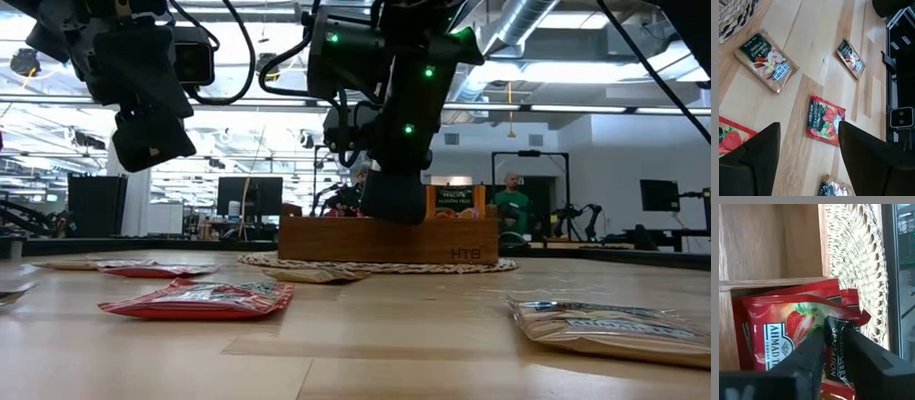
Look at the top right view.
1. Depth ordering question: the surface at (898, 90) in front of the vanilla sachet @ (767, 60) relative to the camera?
No.
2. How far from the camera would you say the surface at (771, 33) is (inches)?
10.0 in or so.
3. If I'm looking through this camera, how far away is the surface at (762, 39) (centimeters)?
23.4 cm, roughly.
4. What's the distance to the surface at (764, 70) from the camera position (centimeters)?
The camera is 22.3 cm from the surface at (764, 70).
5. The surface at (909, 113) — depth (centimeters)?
Around 37.7 cm.
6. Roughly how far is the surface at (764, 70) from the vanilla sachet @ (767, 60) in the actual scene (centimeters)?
Around 1.5 cm, point to point.
